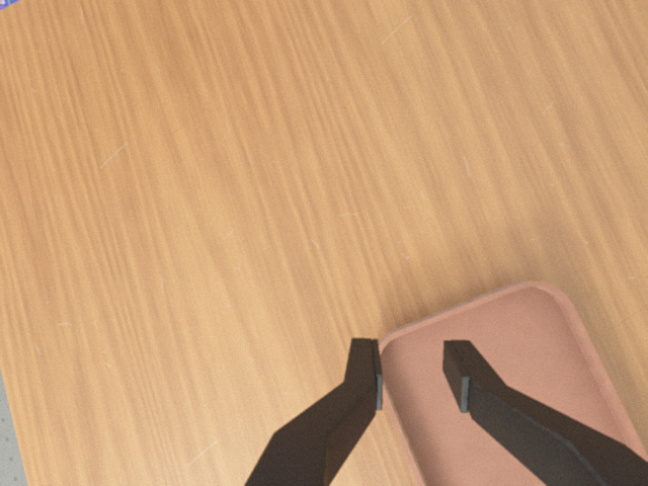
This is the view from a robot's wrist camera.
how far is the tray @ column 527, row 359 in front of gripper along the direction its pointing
33 mm.
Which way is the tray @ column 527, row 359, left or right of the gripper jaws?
Right.
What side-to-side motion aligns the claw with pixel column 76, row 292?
156 mm to the left.
